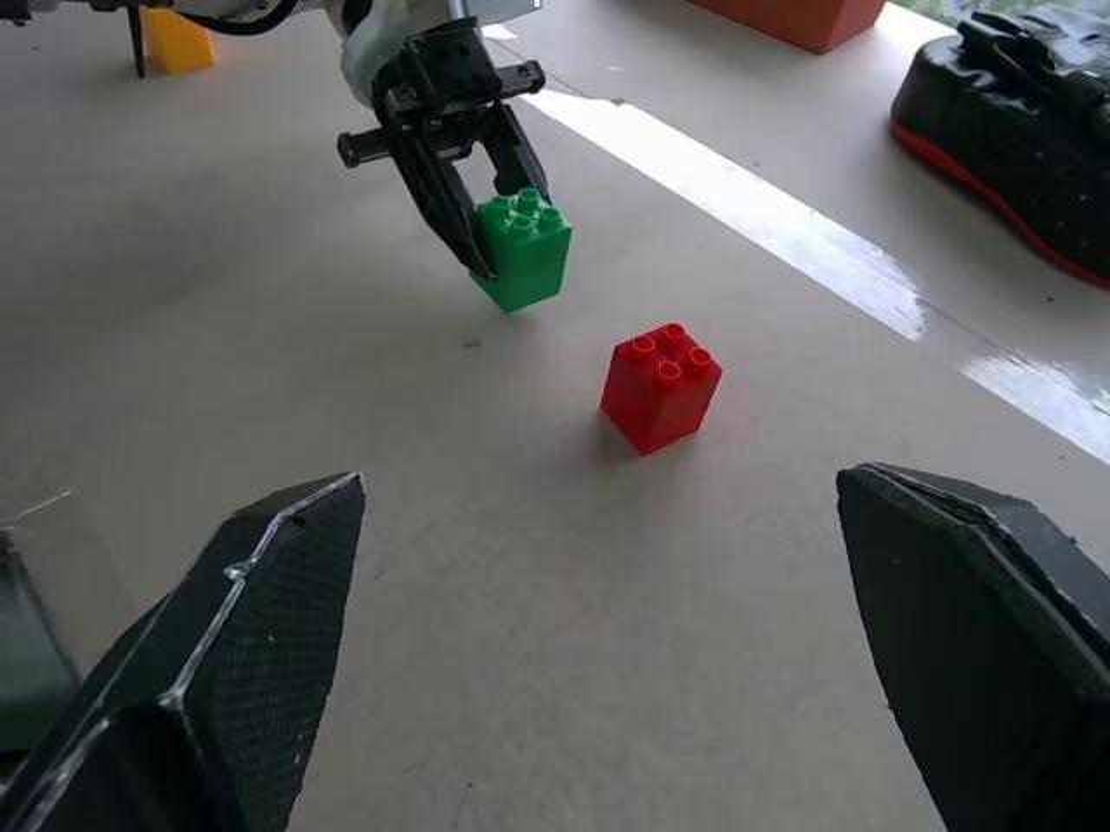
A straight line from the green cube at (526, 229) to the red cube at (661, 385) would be 8.8 centimeters long.
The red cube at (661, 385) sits 24.9 centimeters from the camera.
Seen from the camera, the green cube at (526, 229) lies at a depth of 27.9 centimeters.
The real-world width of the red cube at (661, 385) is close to 4.6 centimeters.
